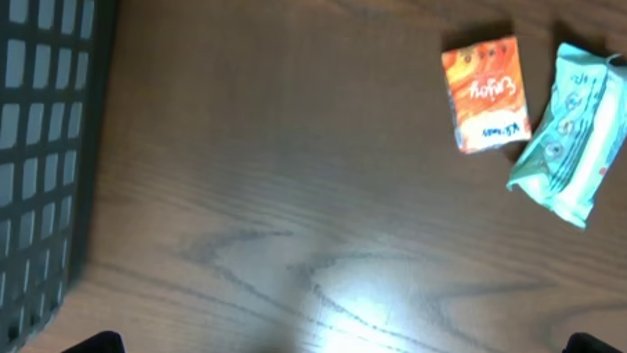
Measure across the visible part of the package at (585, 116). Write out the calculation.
True size ~ 11.6 cm
Edges: (549, 209), (609, 58)
Size in pixels = sqrt((609 - 549)**2 + (209 - 58)**2) = 162 px
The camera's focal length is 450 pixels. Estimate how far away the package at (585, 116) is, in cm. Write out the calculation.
Distance = focal length * true size / size in pixels = 450 * 11.6 / 162 = 32.2 cm
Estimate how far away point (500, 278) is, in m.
0.38
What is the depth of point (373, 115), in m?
0.36
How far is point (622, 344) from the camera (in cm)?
37.6
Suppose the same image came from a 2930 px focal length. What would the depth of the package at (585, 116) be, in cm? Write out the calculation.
Distance = focal length * true size / size in pixels = 2930 * 11.6 / 162 = 209.8 cm
